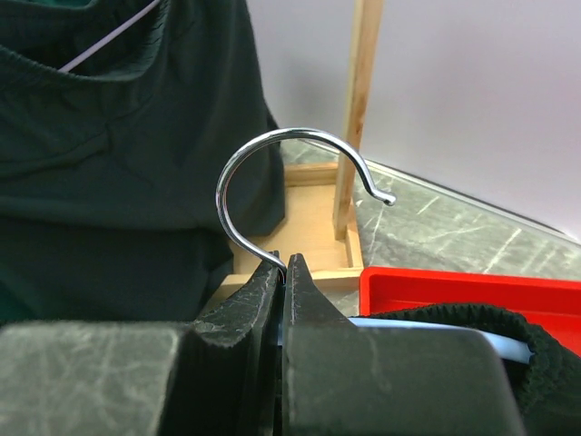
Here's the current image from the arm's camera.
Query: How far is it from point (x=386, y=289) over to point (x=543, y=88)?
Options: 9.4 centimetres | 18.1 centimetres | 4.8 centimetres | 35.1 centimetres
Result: 35.1 centimetres
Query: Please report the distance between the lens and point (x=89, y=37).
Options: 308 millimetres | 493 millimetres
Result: 308 millimetres
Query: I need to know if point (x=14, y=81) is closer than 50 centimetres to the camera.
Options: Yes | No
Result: Yes
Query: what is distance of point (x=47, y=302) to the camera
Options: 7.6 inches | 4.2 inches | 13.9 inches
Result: 13.9 inches
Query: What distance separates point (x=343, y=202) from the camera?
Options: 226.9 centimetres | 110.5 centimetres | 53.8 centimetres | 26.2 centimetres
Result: 53.8 centimetres
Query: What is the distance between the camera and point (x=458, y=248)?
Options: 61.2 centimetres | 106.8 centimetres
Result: 61.2 centimetres
